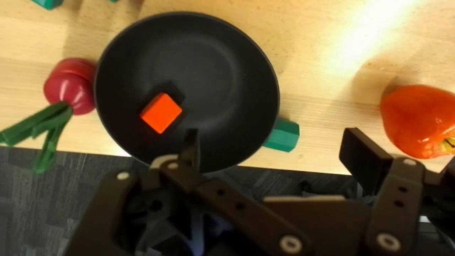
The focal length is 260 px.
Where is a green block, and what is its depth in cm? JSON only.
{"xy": [283, 135], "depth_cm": 30.6}
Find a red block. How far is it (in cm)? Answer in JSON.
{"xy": [161, 112], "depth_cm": 28.5}
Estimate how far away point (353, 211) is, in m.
0.088
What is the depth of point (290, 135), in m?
0.307
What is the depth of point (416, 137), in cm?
26.8
